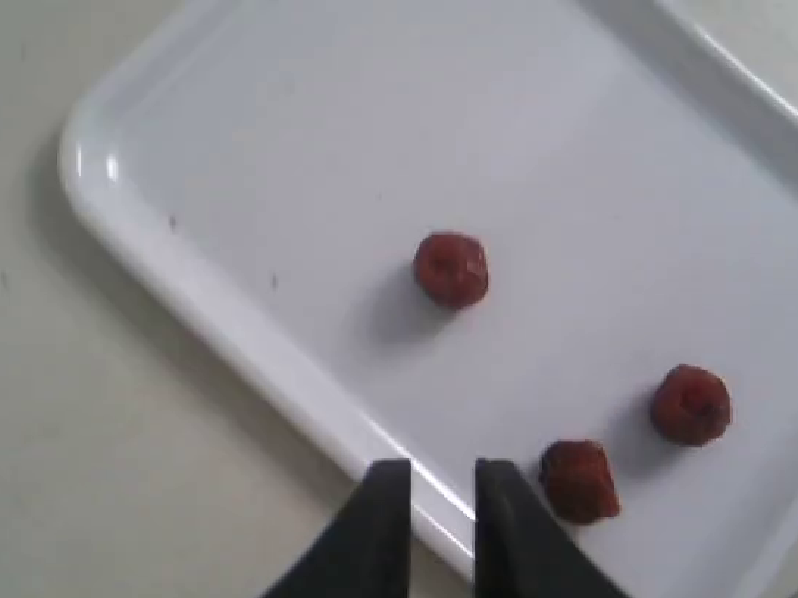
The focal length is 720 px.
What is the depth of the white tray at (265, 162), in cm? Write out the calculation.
Actual span ≈ 20.1 cm
Edge pixels: (334, 456), (695, 28)
Span in pixels = √((695 - 334)² + (456 - 28)²) = 560 px
Depth = focal length · actual span / span in pixels = 720 · 20.1 / 560 = 25.8 cm
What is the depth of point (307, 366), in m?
0.240
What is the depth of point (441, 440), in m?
0.240
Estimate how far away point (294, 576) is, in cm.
8.1
